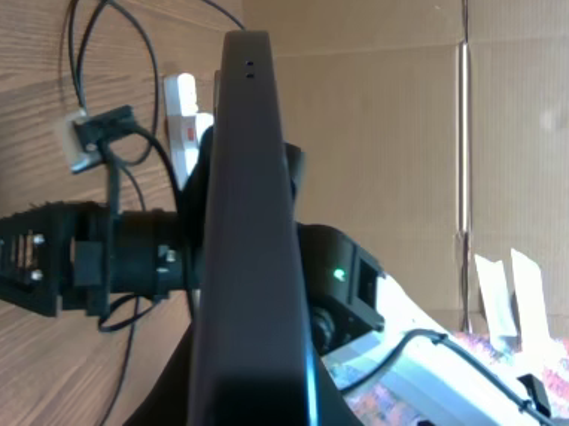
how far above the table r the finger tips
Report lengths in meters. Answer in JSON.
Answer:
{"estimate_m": 0.28}
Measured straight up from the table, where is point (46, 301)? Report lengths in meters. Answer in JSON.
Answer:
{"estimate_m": 0.11}
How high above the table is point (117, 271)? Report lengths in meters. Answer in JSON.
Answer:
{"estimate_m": 0.13}
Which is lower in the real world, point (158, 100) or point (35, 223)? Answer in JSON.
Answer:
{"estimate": "point (158, 100)"}
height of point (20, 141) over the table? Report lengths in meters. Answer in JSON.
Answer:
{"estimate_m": 0.00}
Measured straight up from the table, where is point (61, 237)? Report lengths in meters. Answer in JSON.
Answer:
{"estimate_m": 0.12}
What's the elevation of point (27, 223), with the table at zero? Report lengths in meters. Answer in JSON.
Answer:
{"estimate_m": 0.10}
